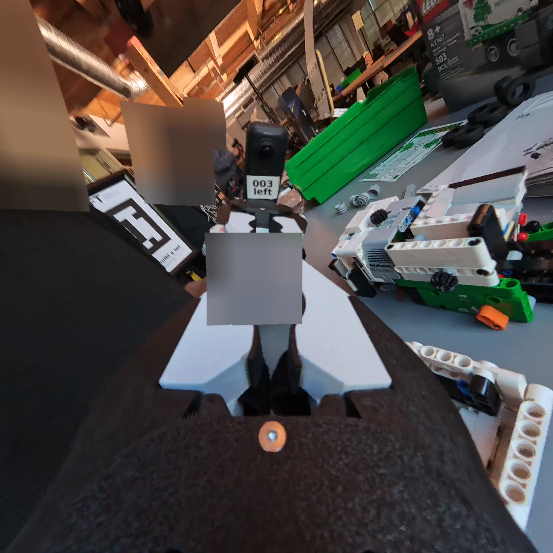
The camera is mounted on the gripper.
Depth comparison of the green bin @ x=359, y=143 and the white beam assembly @ x=478, y=419: the farther is the green bin.
The camera's distance to the booklet @ x=523, y=143 comes out to 9.3 in.
The spot at x=60, y=308 has a depth from the camera of 8.2 in.
